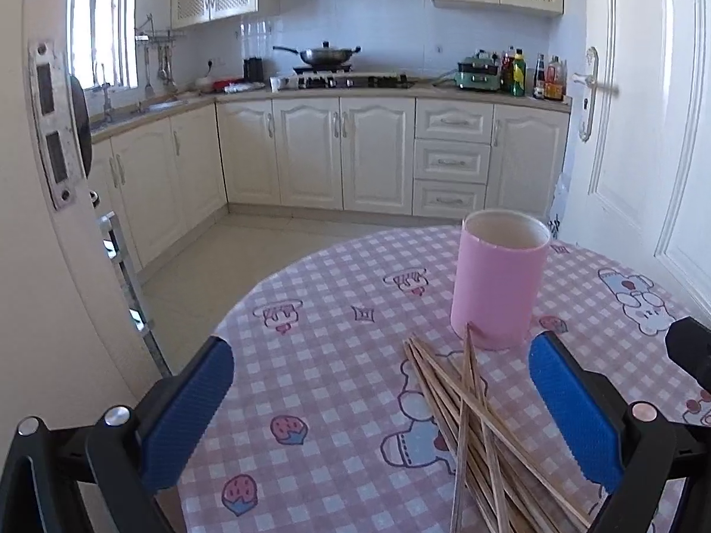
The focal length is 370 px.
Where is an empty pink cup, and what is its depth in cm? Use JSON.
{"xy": [498, 276], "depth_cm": 28.5}
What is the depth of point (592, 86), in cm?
71.8
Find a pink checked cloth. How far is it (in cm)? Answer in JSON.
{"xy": [320, 437], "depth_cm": 23.7}
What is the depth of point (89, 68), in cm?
147.5
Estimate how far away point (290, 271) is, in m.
0.44
